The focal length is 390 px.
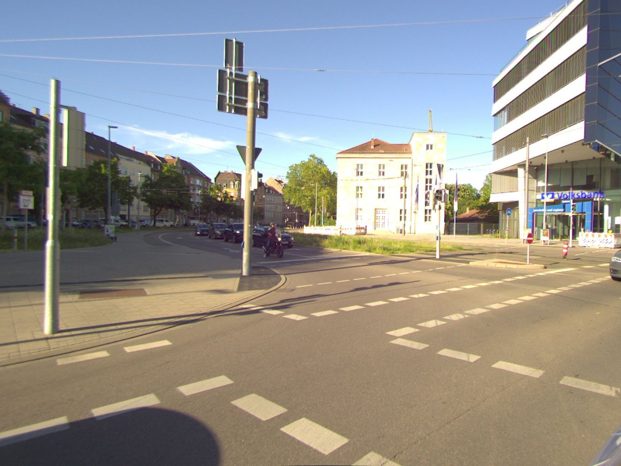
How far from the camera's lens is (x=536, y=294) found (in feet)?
27.6

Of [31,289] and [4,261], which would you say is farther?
[4,261]

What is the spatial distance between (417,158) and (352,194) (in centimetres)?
1160

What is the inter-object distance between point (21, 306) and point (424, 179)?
2277 inches

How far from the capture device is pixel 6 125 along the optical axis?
204 feet

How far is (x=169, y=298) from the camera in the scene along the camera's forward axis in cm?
831

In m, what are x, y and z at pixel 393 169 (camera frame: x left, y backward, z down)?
(-13.43, -61.61, -9.84)

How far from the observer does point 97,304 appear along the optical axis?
7578 millimetres

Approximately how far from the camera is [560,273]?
469 inches

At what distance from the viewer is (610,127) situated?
28.9 metres

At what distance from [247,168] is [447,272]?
733 centimetres

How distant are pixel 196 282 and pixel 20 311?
13.2 feet

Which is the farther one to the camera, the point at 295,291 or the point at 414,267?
the point at 414,267

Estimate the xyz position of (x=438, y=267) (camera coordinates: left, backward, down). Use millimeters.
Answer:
(-4784, -14162, 1231)

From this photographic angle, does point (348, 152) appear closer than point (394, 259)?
No

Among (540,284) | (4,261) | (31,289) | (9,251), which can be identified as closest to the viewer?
(31,289)

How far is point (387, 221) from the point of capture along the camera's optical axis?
203ft

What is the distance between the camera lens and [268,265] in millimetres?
15830

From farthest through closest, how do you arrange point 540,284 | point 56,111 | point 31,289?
point 540,284, point 31,289, point 56,111

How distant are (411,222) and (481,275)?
4964 centimetres

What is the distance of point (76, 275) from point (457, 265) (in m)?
12.6

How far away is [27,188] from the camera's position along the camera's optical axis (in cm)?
2073

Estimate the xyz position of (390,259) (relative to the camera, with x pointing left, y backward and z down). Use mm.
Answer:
(-3597, -17143, 1171)
